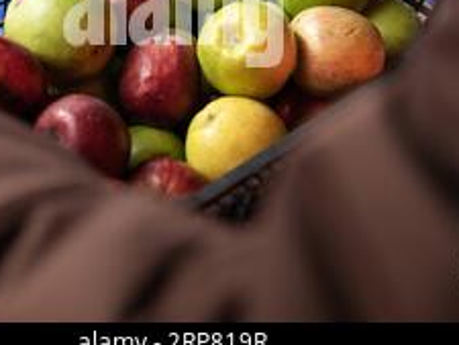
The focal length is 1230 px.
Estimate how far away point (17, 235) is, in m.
0.569
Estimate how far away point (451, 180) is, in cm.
50.9
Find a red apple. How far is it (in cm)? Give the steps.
Pixel: (160, 80)
Edges: (145, 123), (178, 33)
Span in the image = sqrt((178 - 145)^2 + (123 - 33)^2) = 96 px
Actual span: about 6.7 cm
Distance = focal length * actual span / span in the image = 1230 * 6.7 / 96 = 85.8 cm
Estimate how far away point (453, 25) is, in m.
0.510
